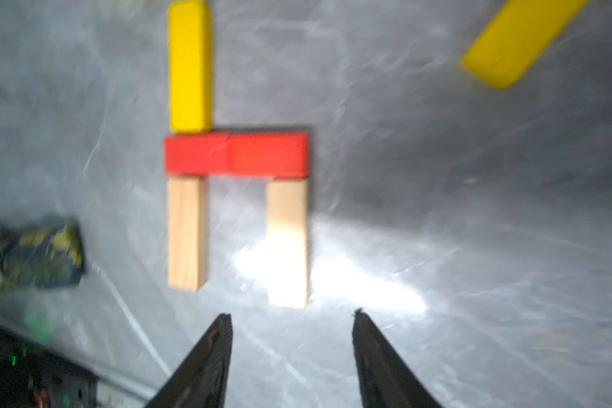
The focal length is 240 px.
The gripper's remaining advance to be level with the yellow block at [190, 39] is 14.8 centimetres.
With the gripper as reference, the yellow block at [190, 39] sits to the left.
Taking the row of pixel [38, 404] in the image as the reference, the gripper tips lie above it.
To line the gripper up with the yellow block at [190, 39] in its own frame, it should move 7.3 centimetres left and 10.6 centimetres up.
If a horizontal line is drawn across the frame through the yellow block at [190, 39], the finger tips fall below it.
